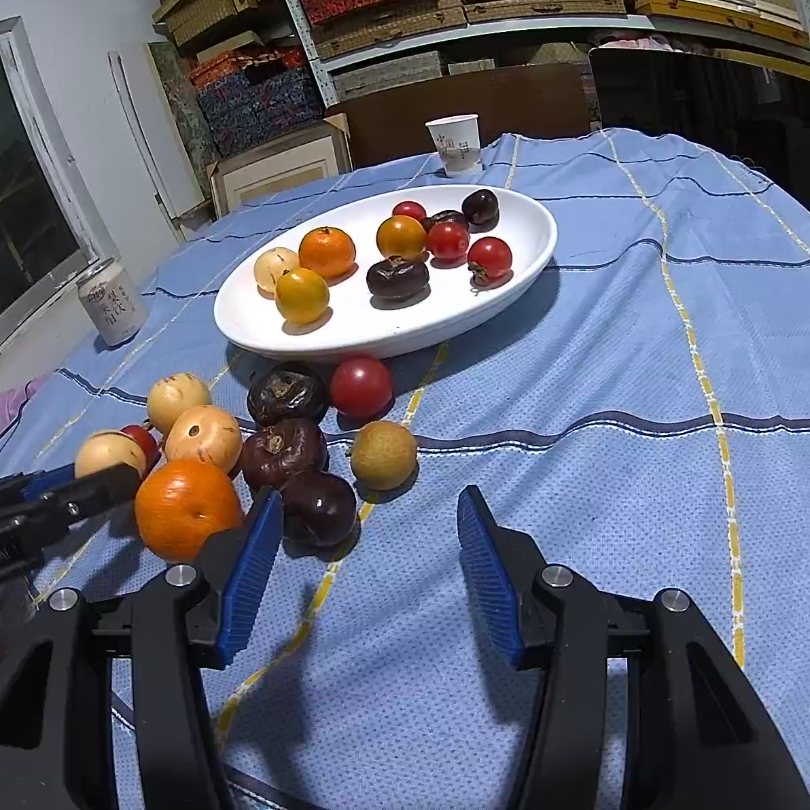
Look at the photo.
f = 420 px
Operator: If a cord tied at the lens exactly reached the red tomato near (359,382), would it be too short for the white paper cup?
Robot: yes
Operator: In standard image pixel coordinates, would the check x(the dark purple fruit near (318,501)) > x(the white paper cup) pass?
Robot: no
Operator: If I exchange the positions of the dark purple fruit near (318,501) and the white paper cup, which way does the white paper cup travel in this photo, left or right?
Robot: left
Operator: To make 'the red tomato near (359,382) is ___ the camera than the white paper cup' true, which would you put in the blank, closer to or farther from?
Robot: closer to
